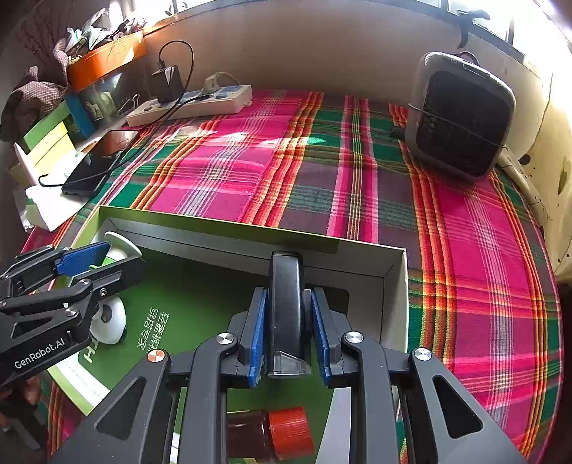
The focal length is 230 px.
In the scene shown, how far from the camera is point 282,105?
0.31 m

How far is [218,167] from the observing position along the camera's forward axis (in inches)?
8.45

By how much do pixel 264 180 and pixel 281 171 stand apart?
0.02 metres

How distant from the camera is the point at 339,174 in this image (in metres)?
0.20

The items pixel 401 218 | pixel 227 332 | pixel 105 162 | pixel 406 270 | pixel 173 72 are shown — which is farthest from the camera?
pixel 173 72

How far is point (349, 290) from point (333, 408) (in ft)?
0.24

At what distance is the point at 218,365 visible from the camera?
63mm

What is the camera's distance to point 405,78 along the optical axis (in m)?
0.29

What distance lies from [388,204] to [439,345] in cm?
12.1

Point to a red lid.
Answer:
[276,435]

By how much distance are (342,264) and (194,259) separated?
0.335 ft

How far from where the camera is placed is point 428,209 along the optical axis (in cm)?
17.6

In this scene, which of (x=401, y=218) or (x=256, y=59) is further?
(x=256, y=59)

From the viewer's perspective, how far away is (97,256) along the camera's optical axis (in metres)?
0.13

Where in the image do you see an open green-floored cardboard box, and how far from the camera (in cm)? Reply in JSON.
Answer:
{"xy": [397, 285], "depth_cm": 10.9}

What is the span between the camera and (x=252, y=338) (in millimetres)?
77

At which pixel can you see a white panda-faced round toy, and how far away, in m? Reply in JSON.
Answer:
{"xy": [110, 319], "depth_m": 0.108}

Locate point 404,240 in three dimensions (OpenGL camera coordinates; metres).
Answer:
(0.091, -0.006, -0.158)

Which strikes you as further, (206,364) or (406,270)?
(406,270)

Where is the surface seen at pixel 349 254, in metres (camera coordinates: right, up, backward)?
(0.035, -0.012, -0.124)
